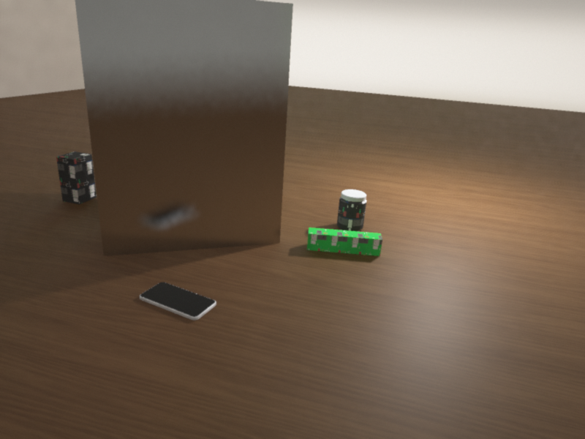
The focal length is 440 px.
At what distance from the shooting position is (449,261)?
3.825 feet

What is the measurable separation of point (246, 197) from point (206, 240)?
15.2cm

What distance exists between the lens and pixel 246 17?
38.02 inches

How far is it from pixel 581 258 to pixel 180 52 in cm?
119.5

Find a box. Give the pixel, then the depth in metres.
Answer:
[344, 241], 1.160 metres

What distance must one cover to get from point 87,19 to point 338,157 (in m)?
1.434

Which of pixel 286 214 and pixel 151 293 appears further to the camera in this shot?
pixel 286 214

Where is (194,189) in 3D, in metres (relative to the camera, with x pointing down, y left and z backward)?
(-0.075, 0.240, -1.078)

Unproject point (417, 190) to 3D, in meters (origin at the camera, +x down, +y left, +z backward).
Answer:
(-0.115, -0.497, -1.737)

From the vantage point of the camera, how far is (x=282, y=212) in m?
1.424

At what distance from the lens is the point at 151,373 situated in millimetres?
716

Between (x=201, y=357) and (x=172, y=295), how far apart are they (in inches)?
7.86

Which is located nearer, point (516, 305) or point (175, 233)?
point (516, 305)

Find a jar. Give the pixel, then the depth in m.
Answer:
(352, 210), 1.279 m

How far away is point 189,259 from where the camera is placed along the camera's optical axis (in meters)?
1.088

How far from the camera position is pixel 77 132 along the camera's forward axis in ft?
7.601

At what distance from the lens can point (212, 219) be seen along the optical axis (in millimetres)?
1122

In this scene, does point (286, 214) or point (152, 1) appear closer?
point (152, 1)

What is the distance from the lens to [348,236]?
1155 millimetres

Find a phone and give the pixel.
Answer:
(178,301)
